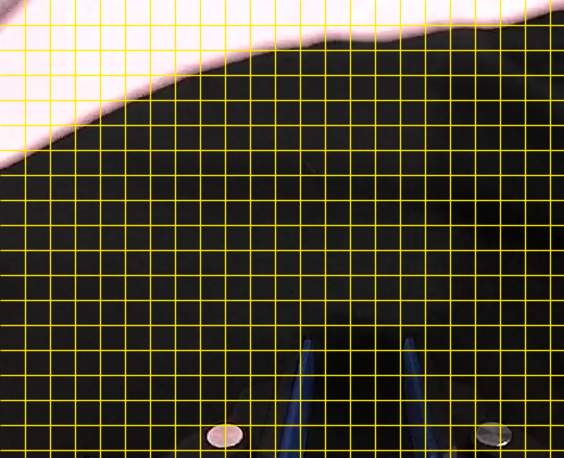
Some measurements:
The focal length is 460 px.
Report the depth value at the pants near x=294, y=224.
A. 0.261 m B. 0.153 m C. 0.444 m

B

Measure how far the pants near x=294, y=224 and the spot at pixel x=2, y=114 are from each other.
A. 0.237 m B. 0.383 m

A

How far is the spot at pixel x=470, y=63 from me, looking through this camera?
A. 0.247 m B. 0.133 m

B

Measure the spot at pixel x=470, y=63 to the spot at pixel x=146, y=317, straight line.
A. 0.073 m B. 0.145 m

B

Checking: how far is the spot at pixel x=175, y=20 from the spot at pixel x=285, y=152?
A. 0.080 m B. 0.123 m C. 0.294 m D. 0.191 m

B

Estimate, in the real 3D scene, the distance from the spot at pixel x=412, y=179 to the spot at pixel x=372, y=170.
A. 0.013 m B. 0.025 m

A

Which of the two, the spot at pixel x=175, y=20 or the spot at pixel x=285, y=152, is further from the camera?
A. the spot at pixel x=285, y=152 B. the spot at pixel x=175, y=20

B

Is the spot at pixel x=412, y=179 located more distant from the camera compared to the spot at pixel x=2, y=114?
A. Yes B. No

B

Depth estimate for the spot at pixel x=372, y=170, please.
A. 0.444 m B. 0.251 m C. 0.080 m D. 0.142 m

D

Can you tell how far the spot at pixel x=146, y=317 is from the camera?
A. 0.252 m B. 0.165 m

B

